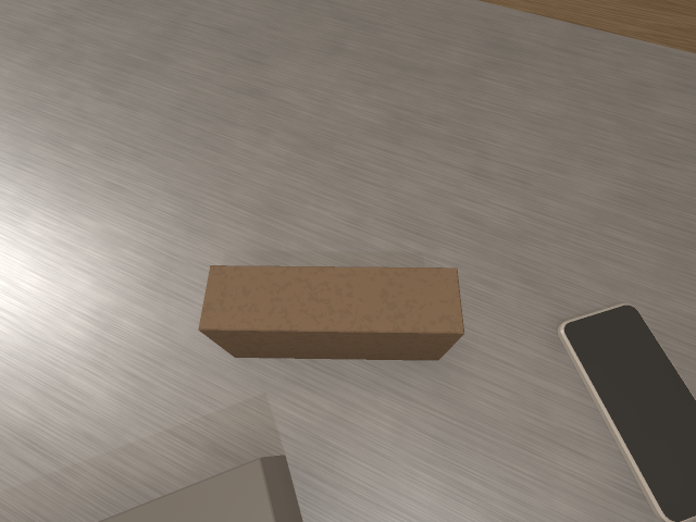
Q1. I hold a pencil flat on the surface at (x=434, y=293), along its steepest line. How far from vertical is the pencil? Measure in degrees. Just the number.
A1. 90

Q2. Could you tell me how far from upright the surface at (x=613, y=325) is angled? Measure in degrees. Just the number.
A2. 90

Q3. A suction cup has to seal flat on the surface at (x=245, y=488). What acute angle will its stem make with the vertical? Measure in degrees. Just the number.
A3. 0

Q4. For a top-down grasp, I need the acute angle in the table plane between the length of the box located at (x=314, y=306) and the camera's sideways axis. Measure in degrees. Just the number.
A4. 1

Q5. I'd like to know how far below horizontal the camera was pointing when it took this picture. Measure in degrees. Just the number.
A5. 64

